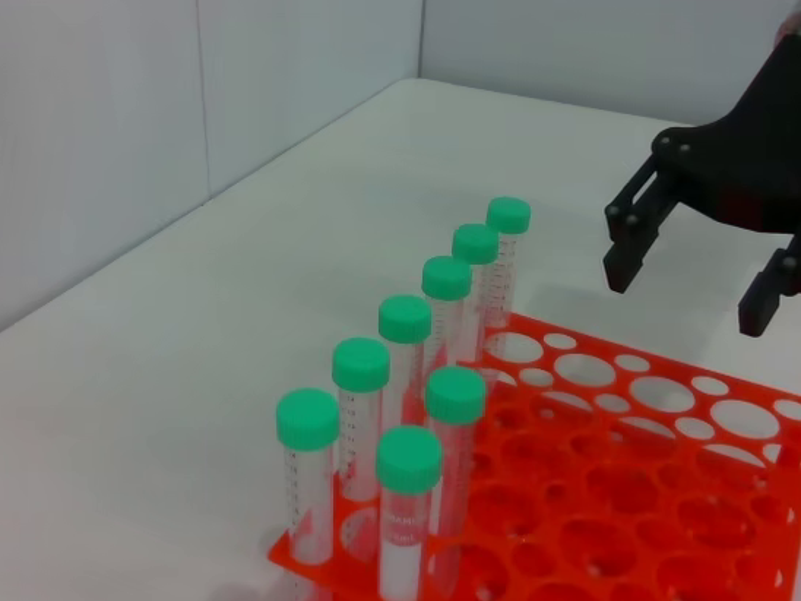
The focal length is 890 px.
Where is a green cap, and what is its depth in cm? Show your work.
Position in the image: (410, 449)
Endpoints: (410, 426), (410, 493)
Span in the image = 493 − 426 = 67 px
Actual span ≈ 2.0 cm
Depth = focal length × actual span ÷ span in the image = 890 × 2.0 ÷ 67 = 26.6 cm
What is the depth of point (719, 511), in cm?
35.8
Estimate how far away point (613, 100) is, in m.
0.879
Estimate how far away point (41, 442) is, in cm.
43.3
